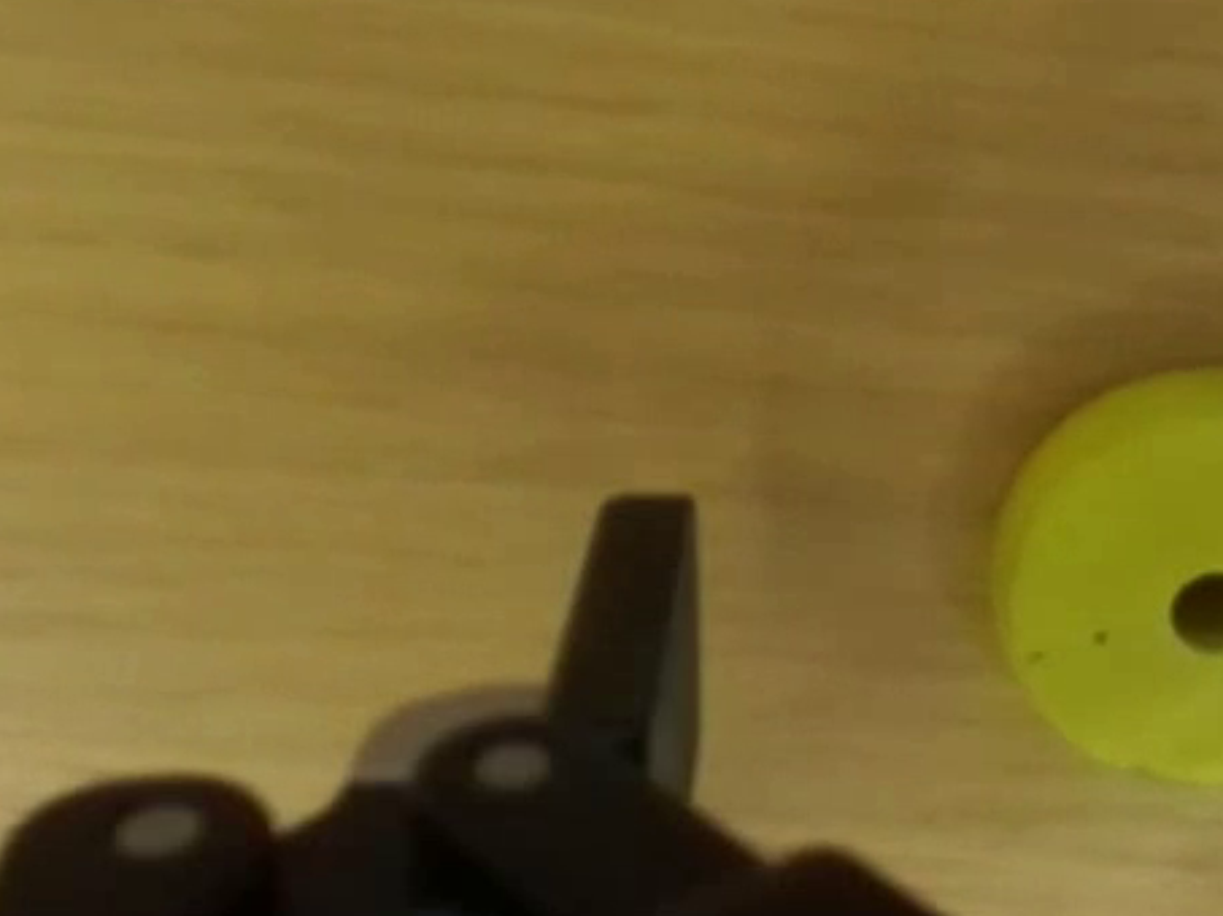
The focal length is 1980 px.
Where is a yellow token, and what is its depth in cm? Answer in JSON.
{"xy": [1205, 530], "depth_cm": 16.3}
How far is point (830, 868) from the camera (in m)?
0.098
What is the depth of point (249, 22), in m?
0.156
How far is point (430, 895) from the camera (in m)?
0.111
